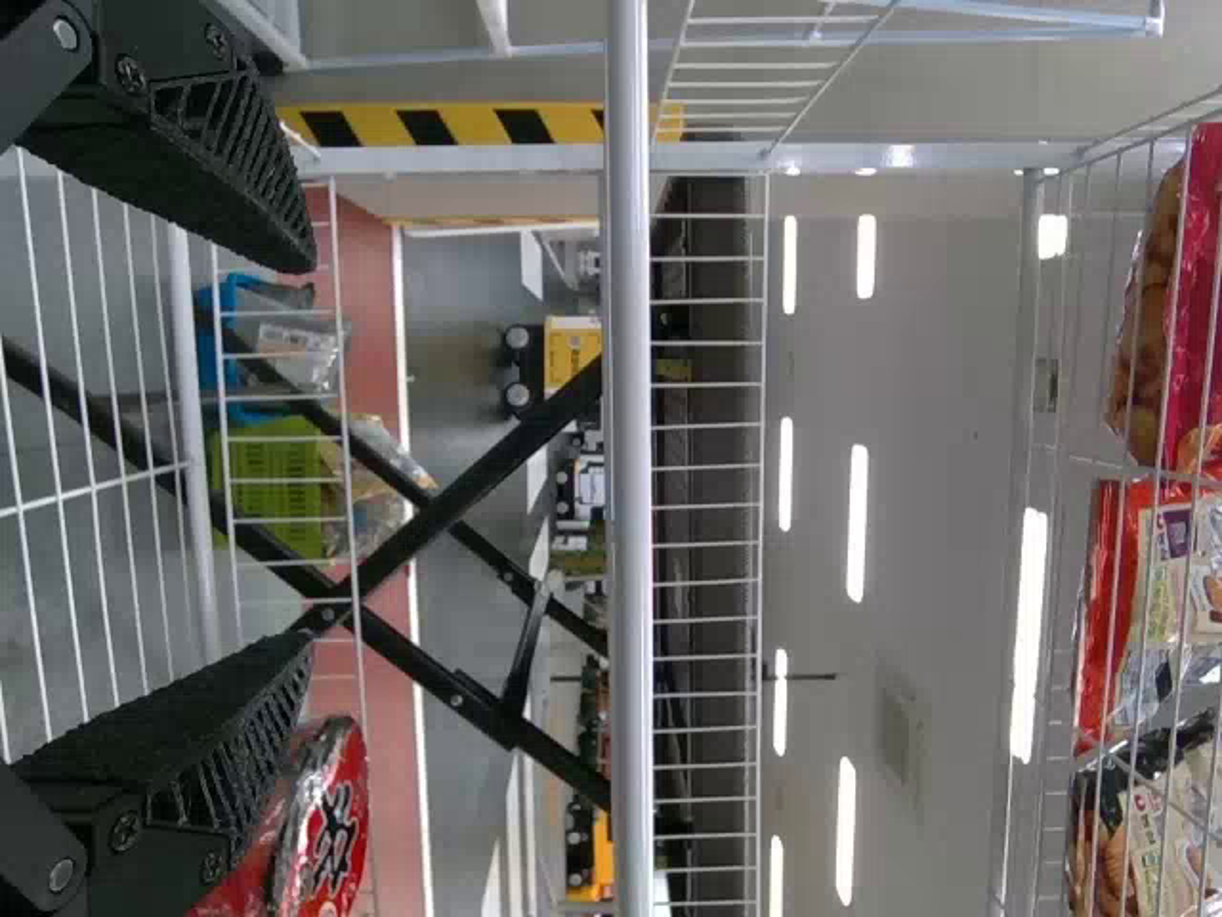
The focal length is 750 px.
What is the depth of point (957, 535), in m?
0.50
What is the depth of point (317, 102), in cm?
143.1
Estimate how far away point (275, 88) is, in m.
1.43
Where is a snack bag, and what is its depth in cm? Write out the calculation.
Pixel: (1152, 285)
Edge pixels: (1163, 178), (1163, 467)
Span in pixels = 467 - 178 = 289 px
Physical span ≈ 13.7 cm
Distance = focal length × physical span / span in pixels = 750 × 13.7 / 289 = 35.6 cm
